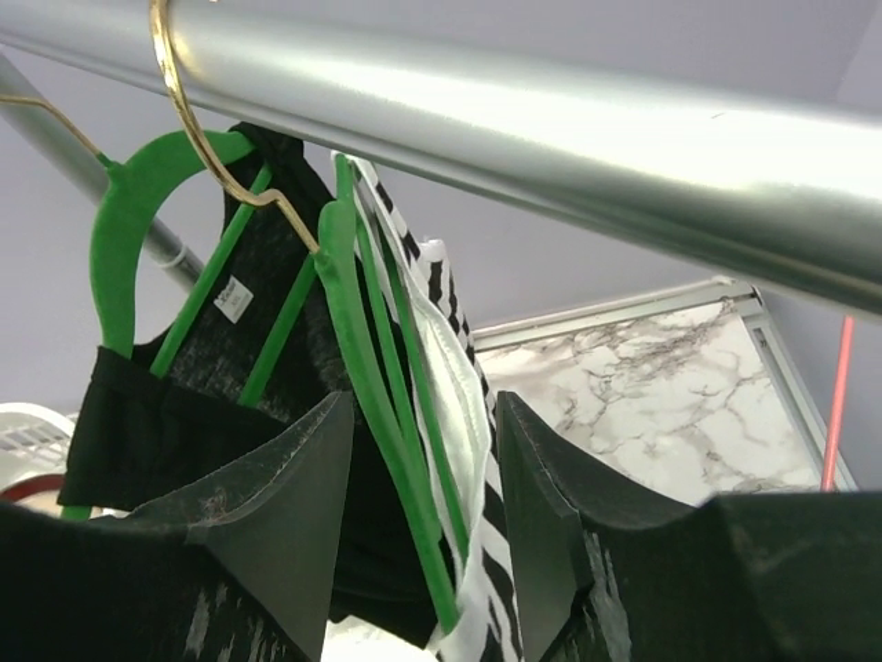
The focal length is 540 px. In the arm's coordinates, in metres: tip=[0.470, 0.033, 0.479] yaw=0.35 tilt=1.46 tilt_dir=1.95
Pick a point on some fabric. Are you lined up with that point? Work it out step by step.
Fabric: at (152, 435)
Where the gripper would land, going straight down: (551, 606)
Gap right in the picture ≈ -0.152 m
Gap up in the picture ≈ 0.034 m
Picture right, in the arm's axes = (cos(yaw), sin(yaw)) = (cos(0.35), sin(0.35)) = (0.939, 0.343)
Picture up, in the arm's axes = (-sin(yaw), cos(yaw)) = (-0.343, 0.939)
Move = gap right × picture right + gap up × picture up = -0.152 × (0.939, 0.343) + 0.034 × (-0.343, 0.939) = (-0.154, -0.020) m
Target = tip + move = (0.470, 0.033) + (-0.154, -0.020) = (0.316, 0.013) m
Distance to move = √((-0.154)² + (-0.020)²) = 0.155 m
Lined up (within 0.02 m)? 0.155 ≥ 0.02, so no
